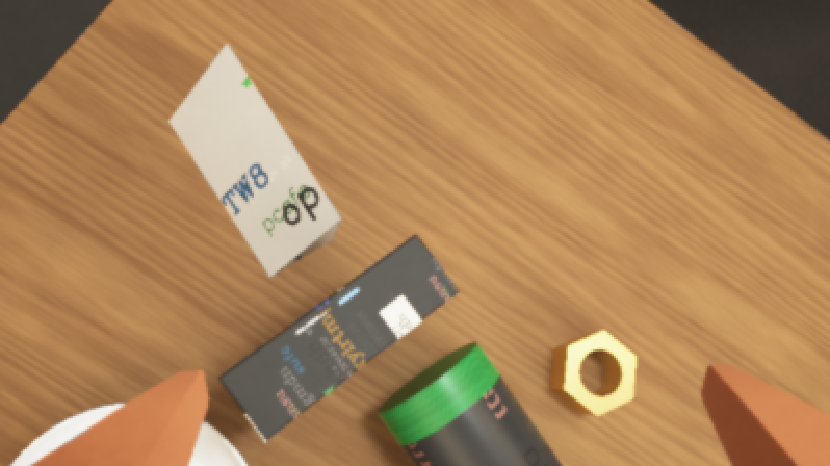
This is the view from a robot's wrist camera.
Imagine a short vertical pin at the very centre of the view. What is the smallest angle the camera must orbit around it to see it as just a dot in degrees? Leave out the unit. 17
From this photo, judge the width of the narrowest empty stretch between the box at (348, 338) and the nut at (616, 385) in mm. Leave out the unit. 72
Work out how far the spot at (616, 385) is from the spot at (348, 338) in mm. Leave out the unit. 152
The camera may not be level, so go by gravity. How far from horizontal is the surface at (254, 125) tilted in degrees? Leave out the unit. 54
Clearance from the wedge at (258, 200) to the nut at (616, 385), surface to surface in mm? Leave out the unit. 111
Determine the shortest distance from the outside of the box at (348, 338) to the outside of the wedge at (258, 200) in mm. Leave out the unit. 23
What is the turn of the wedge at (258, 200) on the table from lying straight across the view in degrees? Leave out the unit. 56
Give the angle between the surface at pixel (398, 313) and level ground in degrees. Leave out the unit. 0
